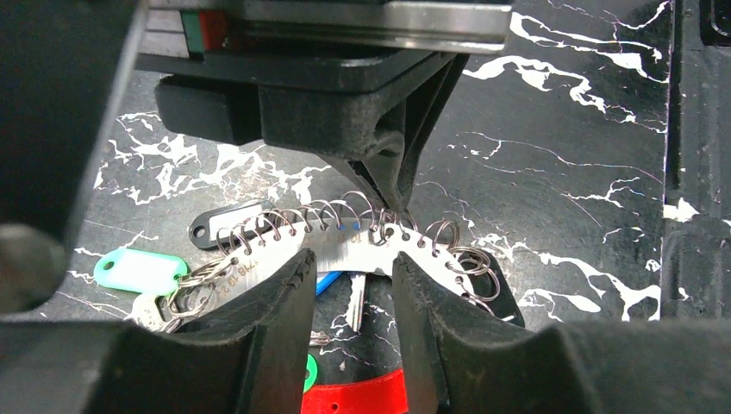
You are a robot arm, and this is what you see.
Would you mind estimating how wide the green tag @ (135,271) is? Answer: around 2.1 centimetres
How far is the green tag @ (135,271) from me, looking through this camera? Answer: around 19.3 centimetres
